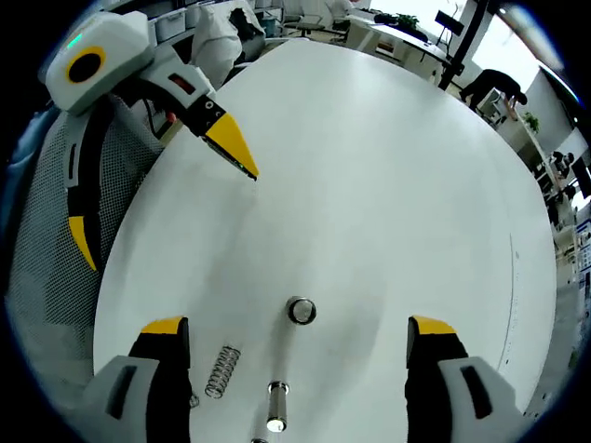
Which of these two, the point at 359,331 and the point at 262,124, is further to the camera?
the point at 262,124

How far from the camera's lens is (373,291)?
15.5cm

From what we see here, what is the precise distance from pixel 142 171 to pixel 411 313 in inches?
13.83

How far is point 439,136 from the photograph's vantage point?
0.252 meters

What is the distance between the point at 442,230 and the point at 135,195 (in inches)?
14.39

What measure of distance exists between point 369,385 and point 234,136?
22.8cm

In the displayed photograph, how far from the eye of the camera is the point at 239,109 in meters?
0.233

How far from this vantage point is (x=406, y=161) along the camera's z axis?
0.216 metres

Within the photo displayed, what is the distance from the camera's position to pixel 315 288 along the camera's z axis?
0.154m

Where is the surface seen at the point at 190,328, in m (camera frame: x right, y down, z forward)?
(-0.091, 0.090, 0.133)

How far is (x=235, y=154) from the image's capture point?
11.7cm

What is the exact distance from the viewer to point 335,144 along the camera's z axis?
0.215 m

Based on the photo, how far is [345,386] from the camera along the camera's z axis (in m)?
0.121

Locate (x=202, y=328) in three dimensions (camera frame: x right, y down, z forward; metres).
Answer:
(-0.079, 0.089, 0.135)

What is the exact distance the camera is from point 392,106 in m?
0.266

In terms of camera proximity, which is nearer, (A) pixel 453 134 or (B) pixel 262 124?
(B) pixel 262 124

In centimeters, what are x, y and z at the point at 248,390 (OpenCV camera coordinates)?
(-4.1, 14.1, 11.6)

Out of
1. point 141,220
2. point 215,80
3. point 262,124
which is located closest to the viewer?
point 141,220

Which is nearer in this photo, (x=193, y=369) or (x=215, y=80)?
(x=193, y=369)

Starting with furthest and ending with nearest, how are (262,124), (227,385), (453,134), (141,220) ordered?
(453,134)
(262,124)
(141,220)
(227,385)

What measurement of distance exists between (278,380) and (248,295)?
0.078 metres

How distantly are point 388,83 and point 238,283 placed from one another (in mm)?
451

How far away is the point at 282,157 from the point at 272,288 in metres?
0.132
